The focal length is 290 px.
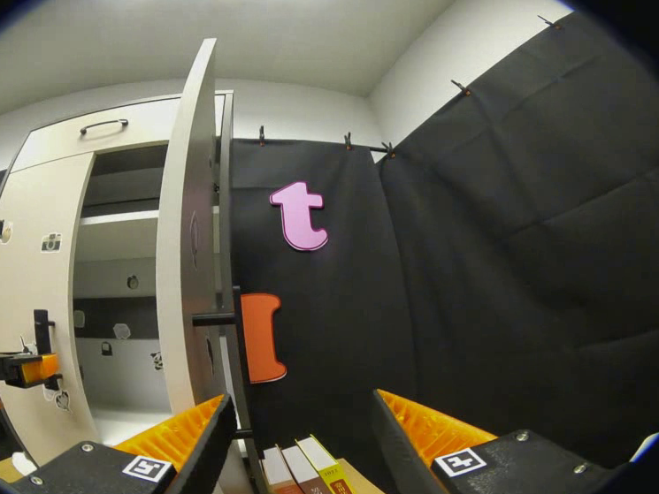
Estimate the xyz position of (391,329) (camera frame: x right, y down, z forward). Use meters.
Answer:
(0.206, 0.297, 0.865)

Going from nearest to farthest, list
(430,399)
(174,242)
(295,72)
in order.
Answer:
(174,242), (430,399), (295,72)

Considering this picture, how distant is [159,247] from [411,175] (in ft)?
3.160

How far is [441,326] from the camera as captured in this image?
2.558ft

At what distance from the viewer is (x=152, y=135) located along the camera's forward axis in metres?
0.433

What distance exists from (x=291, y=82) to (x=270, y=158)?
1324 mm

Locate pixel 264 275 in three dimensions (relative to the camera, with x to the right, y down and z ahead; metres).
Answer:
(-0.194, 0.096, 0.834)

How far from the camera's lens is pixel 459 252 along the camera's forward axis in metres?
0.758

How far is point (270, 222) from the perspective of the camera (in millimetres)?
897

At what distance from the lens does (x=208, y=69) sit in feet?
0.757

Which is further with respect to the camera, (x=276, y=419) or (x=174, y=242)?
(x=276, y=419)

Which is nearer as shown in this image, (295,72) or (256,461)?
(256,461)

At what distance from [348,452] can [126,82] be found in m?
2.804

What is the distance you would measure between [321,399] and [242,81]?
2247mm

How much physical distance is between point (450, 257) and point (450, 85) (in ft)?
3.409

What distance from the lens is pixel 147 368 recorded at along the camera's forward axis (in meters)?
0.522

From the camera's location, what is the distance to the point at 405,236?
38.95 inches

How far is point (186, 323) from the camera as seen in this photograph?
0.149 meters

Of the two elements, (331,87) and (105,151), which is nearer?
(105,151)

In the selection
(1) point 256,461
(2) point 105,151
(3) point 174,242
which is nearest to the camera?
(3) point 174,242

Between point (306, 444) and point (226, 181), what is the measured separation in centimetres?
61.1

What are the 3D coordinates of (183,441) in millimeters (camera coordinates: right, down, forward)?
(-59, 92, 79)

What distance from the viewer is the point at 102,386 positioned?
452 mm
